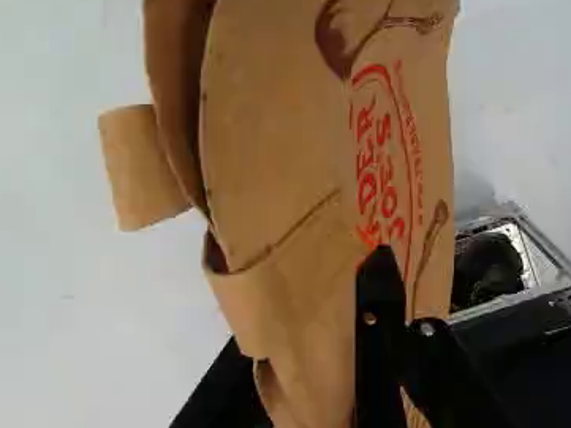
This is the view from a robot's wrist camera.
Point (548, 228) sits 727 mm from the camera.
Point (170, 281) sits 947 mm from the camera.
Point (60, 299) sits 1017 mm from the camera.
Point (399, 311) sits 140 mm from the camera.
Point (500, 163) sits 695 mm from the camera.
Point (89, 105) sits 805 mm from the camera.
